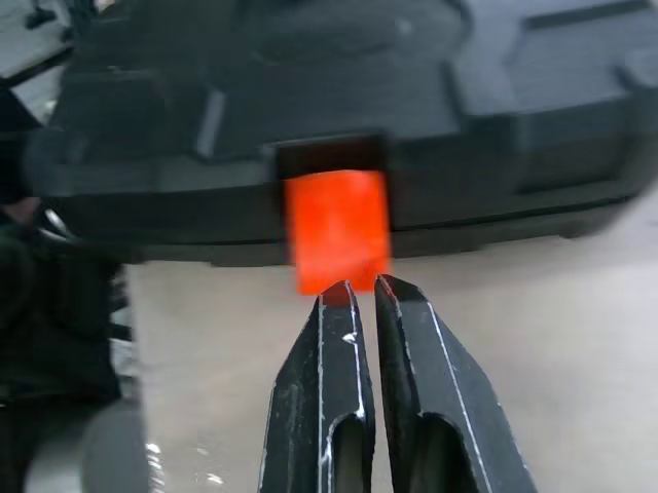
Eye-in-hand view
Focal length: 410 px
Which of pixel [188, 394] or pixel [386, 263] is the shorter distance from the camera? pixel [386, 263]
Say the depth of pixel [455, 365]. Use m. 0.065 meters
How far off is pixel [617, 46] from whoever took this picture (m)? 0.135 meters
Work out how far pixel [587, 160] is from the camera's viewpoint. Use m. 0.130 meters
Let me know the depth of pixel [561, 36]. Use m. 0.140 meters
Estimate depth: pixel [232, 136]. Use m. 0.142 meters
